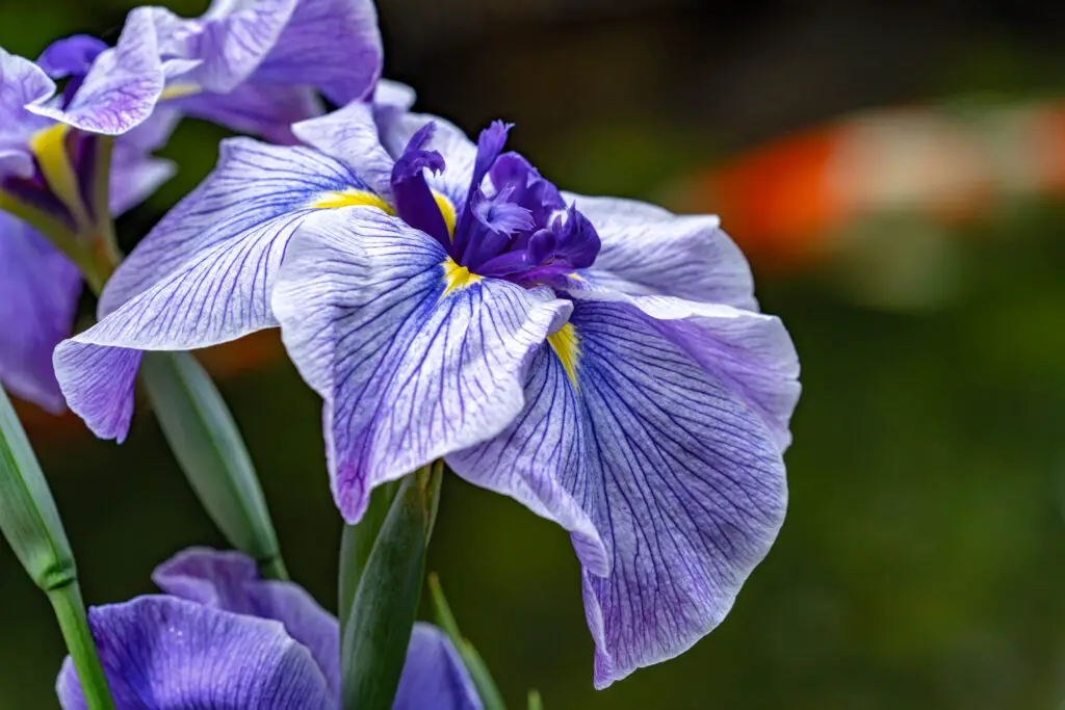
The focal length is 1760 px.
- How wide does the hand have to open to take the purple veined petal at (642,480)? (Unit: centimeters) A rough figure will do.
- Roughly 7 cm.
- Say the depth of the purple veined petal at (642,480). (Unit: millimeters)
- Roughly 340 mm.
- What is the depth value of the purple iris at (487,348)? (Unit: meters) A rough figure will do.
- Roughly 0.33 m.
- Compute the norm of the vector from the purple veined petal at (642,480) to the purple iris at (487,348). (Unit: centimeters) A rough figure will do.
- Roughly 4 cm.
